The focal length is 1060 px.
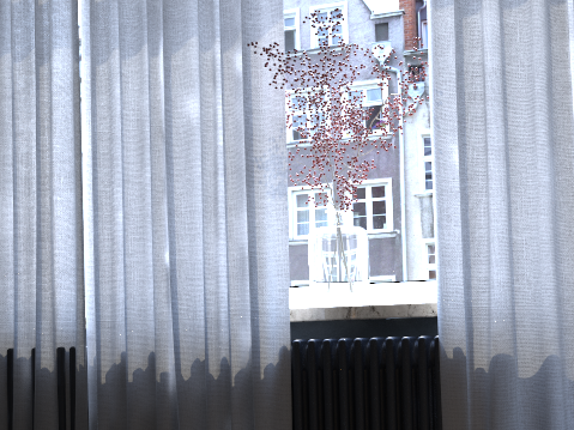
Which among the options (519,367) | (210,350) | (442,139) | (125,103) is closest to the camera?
(519,367)

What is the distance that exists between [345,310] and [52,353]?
92 cm

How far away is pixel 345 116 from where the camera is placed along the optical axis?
311cm

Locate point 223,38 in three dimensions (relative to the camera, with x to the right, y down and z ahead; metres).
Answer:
(-0.18, -0.50, 3.06)

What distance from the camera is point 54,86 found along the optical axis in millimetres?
3399

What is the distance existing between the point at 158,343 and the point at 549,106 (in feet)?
4.21

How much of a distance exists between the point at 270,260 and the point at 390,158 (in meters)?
0.57

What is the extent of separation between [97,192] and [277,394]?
0.82 m

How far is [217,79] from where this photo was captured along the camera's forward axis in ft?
10.2

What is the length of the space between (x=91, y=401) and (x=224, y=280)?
1.87 feet

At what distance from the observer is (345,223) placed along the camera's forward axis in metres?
3.17

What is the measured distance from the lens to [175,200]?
10.2ft

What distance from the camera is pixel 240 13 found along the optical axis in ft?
10.3

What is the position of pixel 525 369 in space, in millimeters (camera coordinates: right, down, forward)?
(601, 390, 2627)

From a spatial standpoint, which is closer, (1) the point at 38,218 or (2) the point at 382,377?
(2) the point at 382,377

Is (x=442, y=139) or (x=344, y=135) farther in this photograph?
(x=344, y=135)

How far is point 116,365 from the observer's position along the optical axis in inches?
125

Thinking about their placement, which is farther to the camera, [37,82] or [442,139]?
[37,82]

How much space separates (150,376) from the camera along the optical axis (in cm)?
313

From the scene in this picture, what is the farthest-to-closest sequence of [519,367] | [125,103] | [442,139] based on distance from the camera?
[125,103] > [442,139] > [519,367]

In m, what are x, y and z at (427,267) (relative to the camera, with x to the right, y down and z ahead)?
(0.43, 0.16, 3.21)

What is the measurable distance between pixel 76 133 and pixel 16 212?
323 millimetres

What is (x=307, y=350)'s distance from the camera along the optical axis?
2996mm
